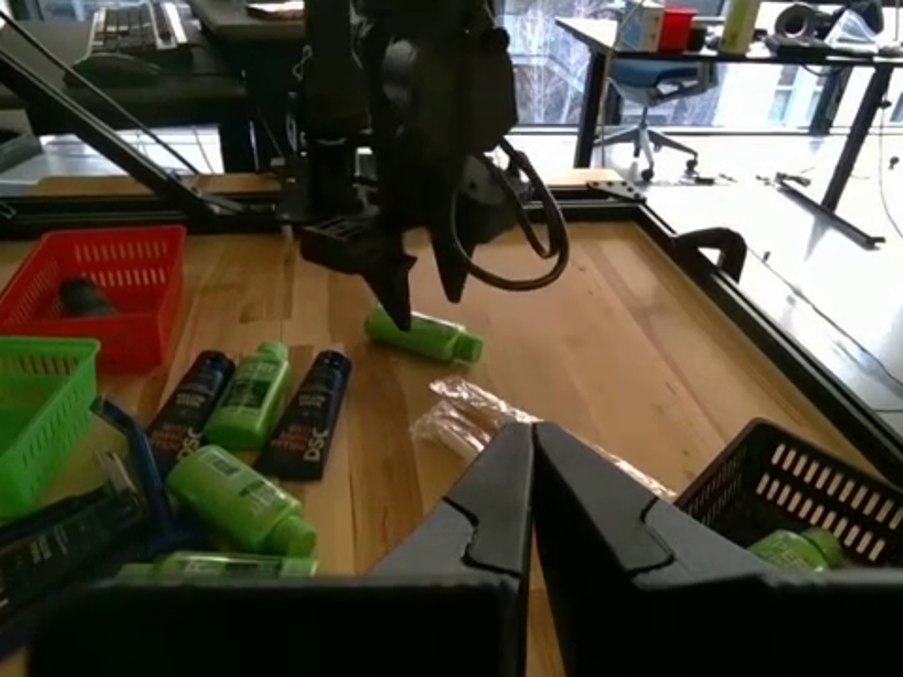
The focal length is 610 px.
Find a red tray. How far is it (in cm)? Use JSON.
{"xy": [126, 256], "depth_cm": 54.0}
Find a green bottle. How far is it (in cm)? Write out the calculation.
Position in the image: (437, 337)
Opposite edges: (366, 319), (482, 351)
Apparent span = sqrt((482 - 366)^2 + (351 - 319)^2) = 120 px
Real span: about 10.2 cm
Distance from the camera = focal length * real span / apparent span = 610 * 10.2 / 120 = 51.9 cm
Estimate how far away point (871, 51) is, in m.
2.430
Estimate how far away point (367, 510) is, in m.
0.372
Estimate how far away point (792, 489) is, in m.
0.374
